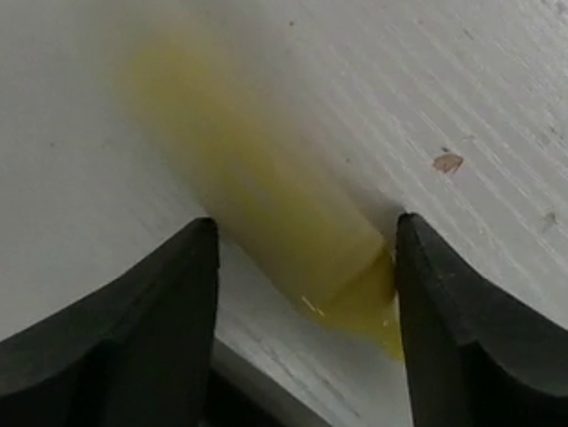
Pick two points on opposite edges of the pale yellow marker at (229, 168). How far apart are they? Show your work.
True size ≈ 2.5 cm
Endpoints: (196, 195), (288, 124)
Size in pixels = √((288 - 196)² + (195 - 124)²) = 116 px
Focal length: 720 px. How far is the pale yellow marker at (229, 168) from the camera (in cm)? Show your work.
Distance = focal length × true size / size in pixels = 720 × 2.5 / 116 = 15.5 cm
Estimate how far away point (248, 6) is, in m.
0.144
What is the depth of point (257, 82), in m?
0.147
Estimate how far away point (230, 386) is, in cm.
15.7
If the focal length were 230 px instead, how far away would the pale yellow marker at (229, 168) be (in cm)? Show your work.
Distance = focal length × true size / size in pixels = 230 × 2.5 / 116 = 5.0 cm
